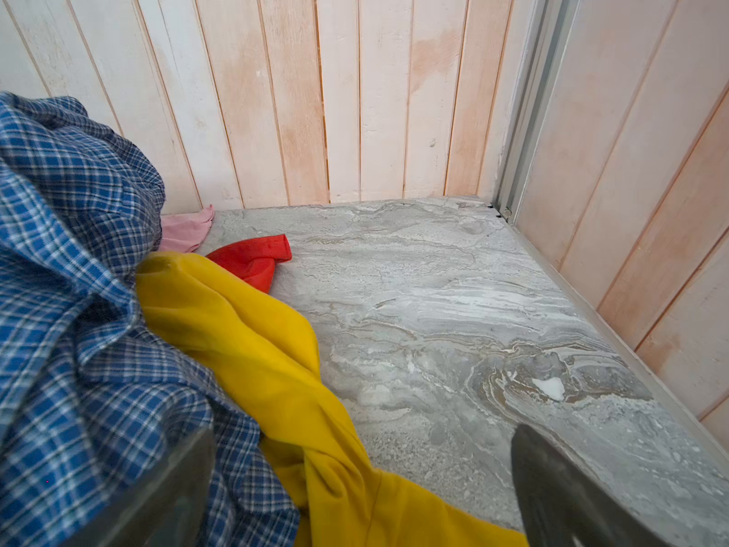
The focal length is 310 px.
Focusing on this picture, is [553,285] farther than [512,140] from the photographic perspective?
No

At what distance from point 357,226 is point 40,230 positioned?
32.4cm

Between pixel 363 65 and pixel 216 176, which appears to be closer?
pixel 363 65

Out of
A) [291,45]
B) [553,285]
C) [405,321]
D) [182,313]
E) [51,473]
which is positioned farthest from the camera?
[291,45]

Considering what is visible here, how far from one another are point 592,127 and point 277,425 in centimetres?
41.7

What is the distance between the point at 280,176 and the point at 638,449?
46.8cm

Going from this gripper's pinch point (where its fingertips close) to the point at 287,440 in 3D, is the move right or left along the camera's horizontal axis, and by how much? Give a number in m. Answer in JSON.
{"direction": "left", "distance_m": 0.039}

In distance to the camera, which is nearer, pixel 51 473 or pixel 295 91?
pixel 51 473

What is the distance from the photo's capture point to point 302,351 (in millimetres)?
202

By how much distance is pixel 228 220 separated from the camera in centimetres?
42.8

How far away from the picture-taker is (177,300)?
18.5 centimetres

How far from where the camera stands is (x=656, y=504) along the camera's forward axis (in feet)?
0.570

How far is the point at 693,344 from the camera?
0.859 ft

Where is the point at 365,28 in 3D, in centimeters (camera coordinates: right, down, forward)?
(0.1, -28.4, 37.1)

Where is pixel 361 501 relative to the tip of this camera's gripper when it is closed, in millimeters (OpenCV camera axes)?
(0, 58, 59)

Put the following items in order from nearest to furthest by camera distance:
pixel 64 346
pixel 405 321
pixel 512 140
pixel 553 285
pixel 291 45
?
pixel 64 346 < pixel 405 321 < pixel 553 285 < pixel 291 45 < pixel 512 140

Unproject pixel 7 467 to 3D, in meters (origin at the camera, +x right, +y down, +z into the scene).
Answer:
(-0.090, 0.046, 0.076)

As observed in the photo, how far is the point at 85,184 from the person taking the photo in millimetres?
127

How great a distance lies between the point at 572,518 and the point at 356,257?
296 millimetres

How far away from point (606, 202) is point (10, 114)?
1.491 feet

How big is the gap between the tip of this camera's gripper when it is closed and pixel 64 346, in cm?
10.2

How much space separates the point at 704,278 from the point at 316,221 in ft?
1.283

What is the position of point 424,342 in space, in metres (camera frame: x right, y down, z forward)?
(0.051, 0.055, 0.261)

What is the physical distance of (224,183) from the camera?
457mm

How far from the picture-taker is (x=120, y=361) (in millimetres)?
115

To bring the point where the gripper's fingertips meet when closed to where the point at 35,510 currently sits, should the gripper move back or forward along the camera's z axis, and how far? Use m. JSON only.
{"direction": "back", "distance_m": 0.018}

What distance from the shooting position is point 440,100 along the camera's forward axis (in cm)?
42.1
